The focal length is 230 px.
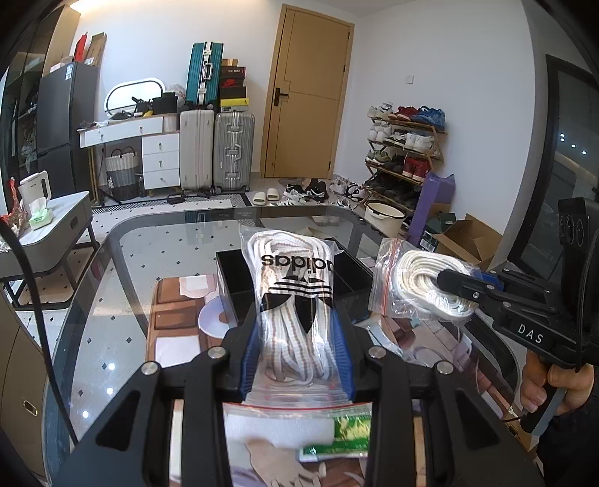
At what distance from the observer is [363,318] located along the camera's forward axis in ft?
0.910

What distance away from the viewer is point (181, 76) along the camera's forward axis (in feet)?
4.989

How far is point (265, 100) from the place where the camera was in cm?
205.2

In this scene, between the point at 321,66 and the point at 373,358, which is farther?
the point at 321,66

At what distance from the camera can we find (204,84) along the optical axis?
1.423 metres

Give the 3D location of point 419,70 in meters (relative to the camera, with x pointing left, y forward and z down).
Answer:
(-1.044, 1.325, -1.540)

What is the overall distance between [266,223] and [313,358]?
1.634ft

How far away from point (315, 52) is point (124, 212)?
8.296ft

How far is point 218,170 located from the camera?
72.88 inches

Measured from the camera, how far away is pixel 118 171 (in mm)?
1501

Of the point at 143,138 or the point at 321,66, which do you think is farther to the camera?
the point at 321,66

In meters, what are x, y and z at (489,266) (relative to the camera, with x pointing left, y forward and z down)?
(-1.319, 1.185, 0.118)

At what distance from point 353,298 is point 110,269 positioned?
415 millimetres

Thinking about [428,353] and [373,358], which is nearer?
[373,358]

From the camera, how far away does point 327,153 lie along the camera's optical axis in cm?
267.0

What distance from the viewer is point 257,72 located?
1.837m

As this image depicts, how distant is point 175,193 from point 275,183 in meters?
1.040

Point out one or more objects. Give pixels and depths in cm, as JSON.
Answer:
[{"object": "green packet", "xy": [352, 431], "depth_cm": 15.6}]
